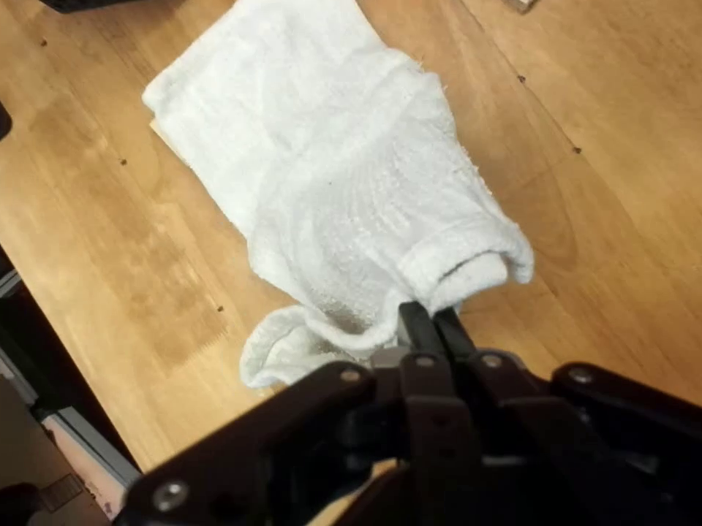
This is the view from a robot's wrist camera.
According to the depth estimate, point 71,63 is 48.3 centimeters from the camera.
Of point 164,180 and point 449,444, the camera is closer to point 449,444.
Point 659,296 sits 40.5 centimeters from the camera.
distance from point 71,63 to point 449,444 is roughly 52.2 centimeters
